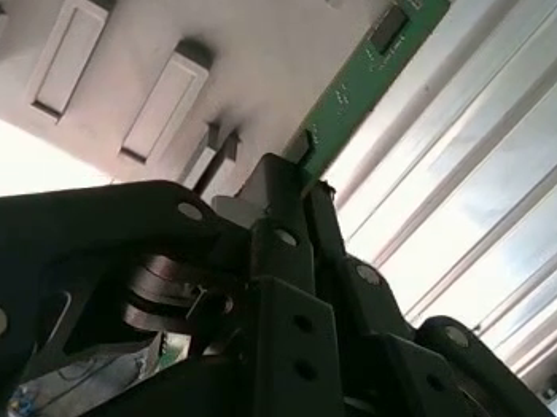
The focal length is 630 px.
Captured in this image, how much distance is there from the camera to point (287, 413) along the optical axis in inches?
2.97

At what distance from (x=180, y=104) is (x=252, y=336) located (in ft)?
0.66

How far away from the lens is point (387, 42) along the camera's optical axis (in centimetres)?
16.2

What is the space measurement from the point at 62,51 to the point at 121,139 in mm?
47

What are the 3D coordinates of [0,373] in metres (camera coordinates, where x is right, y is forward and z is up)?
(-0.031, 0.069, -0.019)

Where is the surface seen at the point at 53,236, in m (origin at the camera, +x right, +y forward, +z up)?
(-0.034, 0.092, -0.004)

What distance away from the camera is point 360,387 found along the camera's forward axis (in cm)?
10.5

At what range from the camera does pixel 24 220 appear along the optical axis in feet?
0.30

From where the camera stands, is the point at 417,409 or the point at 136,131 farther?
the point at 136,131

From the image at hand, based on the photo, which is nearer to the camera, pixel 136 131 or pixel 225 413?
pixel 225 413

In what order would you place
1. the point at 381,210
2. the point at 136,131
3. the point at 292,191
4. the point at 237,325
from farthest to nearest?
the point at 381,210 → the point at 136,131 → the point at 292,191 → the point at 237,325

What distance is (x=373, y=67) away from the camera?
164 mm

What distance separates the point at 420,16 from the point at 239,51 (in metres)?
0.13

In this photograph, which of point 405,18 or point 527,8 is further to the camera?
point 527,8

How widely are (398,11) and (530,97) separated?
0.16m

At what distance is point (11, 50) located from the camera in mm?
271

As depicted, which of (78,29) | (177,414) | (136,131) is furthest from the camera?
(136,131)

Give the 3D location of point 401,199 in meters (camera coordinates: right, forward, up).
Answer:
(0.062, 0.321, 0.004)

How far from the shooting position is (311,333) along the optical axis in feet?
0.31

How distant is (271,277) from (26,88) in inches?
8.34

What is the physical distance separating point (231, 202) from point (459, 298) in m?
0.24

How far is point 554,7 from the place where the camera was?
27.6cm

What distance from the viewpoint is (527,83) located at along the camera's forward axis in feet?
0.96
